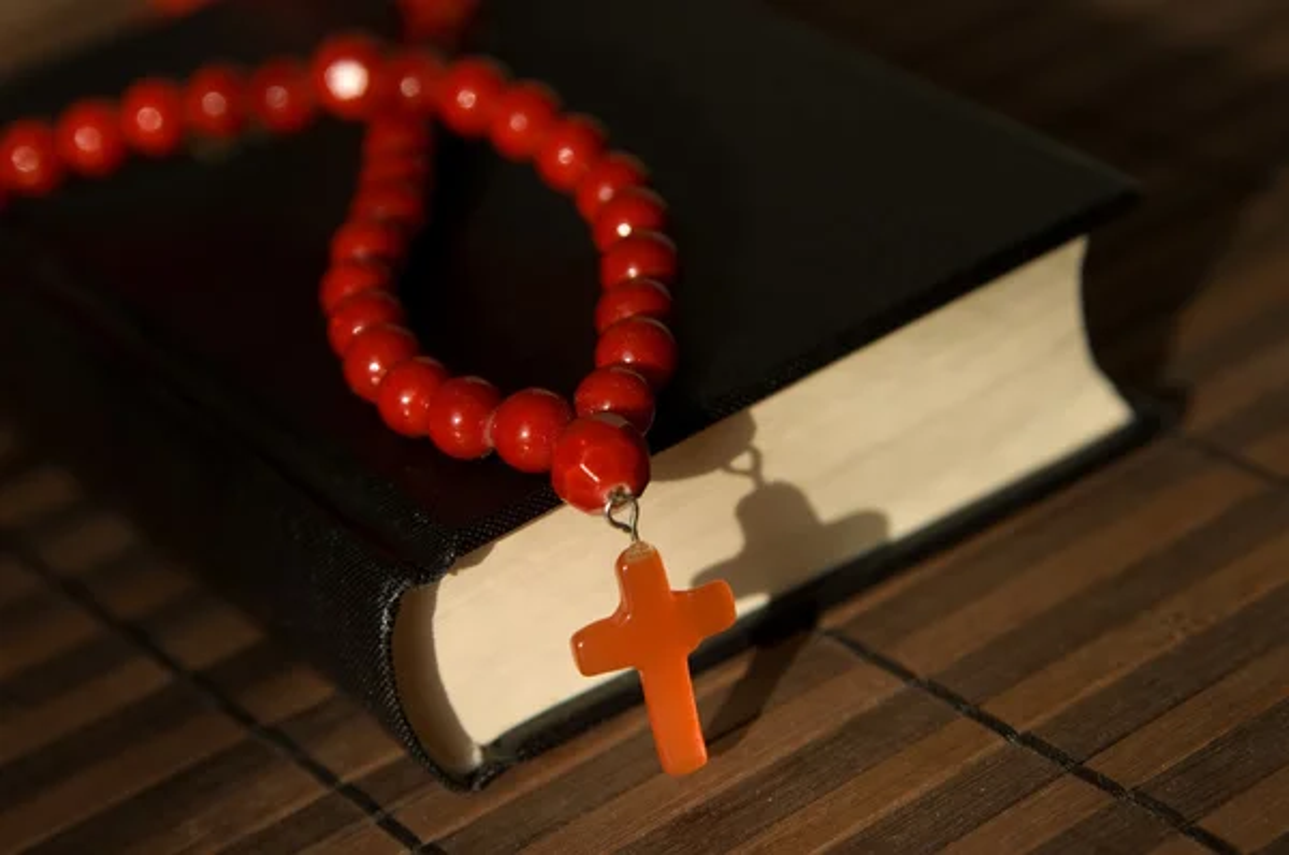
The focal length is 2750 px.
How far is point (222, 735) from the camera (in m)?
0.327
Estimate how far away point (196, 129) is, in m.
0.390
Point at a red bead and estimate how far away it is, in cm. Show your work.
Pixel: (598, 462)
Endpoints: (555, 490), (639, 435)
Size in pixels = sqrt((639 - 555)^2 + (490 - 435)^2) = 100 px
True size ≈ 1.1 cm
Depth = focal length * true size / size in pixels = 2750 * 1.1 / 100 = 30.3 cm
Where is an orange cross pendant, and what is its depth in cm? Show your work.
Pixel: (658, 649)
Endpoints: (641, 544), (679, 774)
Size in pixels = sqrt((679 - 641)^2 + (774 - 544)^2) = 233 px
True size ≈ 2.6 cm
Depth = focal length * true size / size in pixels = 2750 * 2.6 / 233 = 30.7 cm
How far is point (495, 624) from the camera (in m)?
0.314
